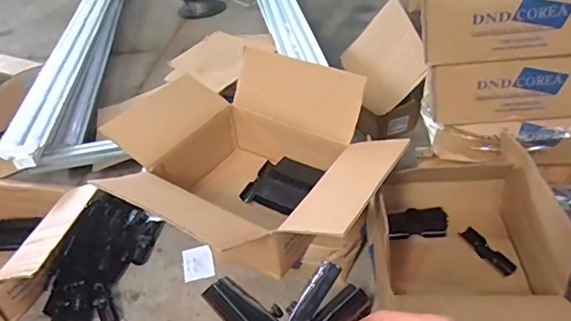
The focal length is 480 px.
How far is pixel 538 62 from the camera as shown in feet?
2.764

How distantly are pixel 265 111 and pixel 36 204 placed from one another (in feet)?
2.100

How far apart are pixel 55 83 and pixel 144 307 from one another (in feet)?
2.493

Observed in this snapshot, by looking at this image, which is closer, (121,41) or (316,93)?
(316,93)

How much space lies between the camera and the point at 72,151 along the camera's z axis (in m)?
1.267

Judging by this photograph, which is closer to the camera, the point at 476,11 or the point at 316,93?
the point at 476,11

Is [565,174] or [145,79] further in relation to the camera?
[145,79]

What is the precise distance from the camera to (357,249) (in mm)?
1010

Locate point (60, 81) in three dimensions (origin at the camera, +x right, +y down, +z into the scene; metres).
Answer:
(-0.663, -0.233, 1.421)

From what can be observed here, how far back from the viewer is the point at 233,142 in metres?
1.136

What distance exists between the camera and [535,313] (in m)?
0.722

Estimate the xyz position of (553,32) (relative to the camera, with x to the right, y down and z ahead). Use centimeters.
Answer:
(43.8, -20.9, 79.0)

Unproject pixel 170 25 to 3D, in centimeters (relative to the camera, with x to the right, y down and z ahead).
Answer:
(-53.1, -62.3, 223.6)

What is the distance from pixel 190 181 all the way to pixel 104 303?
312 mm

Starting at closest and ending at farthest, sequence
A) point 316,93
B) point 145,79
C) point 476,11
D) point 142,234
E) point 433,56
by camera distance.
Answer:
point 476,11 → point 433,56 → point 316,93 → point 142,234 → point 145,79

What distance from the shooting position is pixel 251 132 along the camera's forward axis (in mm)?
1106

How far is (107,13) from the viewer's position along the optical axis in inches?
79.16

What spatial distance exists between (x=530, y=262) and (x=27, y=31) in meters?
2.263

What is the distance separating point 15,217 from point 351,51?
1.056 meters

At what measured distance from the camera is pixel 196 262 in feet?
3.563

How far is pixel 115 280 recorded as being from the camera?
1.058 m

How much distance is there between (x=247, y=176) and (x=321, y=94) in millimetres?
257

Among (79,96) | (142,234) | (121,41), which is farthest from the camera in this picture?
(121,41)
